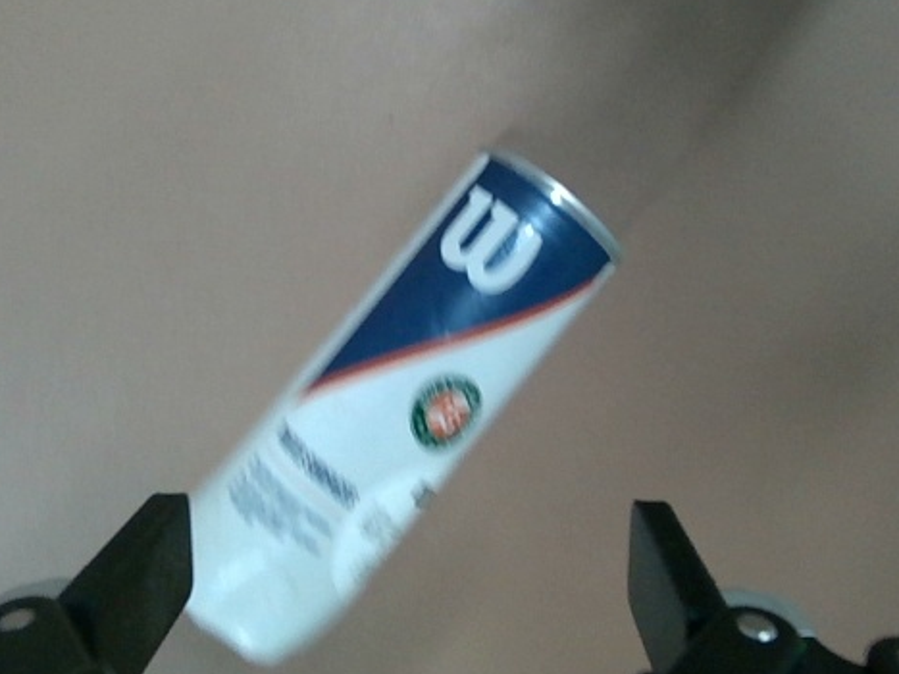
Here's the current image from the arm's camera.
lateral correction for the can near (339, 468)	left
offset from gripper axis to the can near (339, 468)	left by 0.033 m; down by 0.024 m
